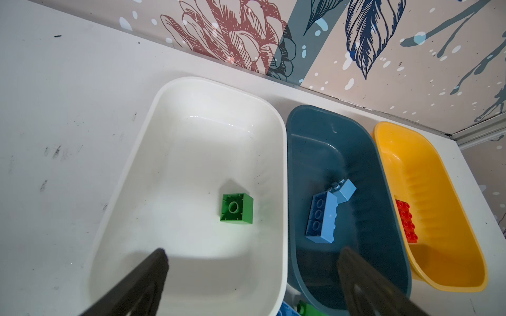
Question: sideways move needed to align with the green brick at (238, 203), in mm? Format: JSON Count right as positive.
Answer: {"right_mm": -15}

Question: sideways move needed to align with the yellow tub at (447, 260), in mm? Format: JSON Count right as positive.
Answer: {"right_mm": 329}

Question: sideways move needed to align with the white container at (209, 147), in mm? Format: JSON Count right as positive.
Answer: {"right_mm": -59}

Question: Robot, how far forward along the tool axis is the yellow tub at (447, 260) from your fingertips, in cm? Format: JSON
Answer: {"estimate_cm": 12.5}

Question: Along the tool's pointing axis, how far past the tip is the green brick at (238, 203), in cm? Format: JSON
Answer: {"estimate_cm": 11.1}

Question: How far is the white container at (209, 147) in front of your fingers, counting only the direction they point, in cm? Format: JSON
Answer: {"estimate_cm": 17.9}

